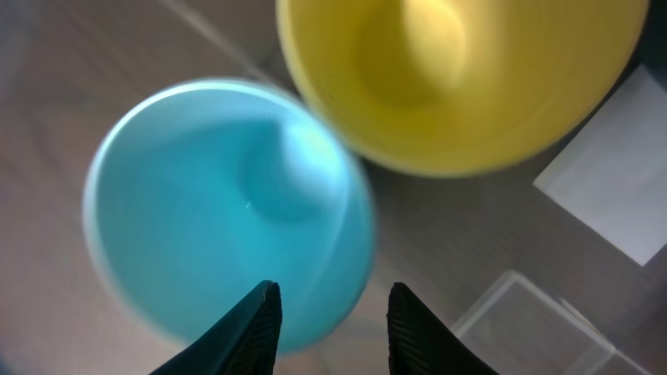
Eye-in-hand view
what sideways move puts the gripper in line with the yellow bowl at (450,83)? No need to be exact. Reply in plain English. Seen from the wrist camera, the yellow bowl at (450,83) is offset from the fingertips by 56 mm to the right.
How far ahead of the fingertips, in the direction they point, is the yellow bowl at (450,83)? No need to be exact. Reply in plain English. The forward offset of the yellow bowl at (450,83) from the gripper's fingertips along the gripper's axis is 93 mm.
Where does the yellow bowl at (450,83) lie vertically with respect to the gripper's line of approach, according to the wrist camera? No need to be exact. Reply in plain English. In the gripper frame, the vertical correction needed to align with the yellow bowl at (450,83) is 49 mm up.
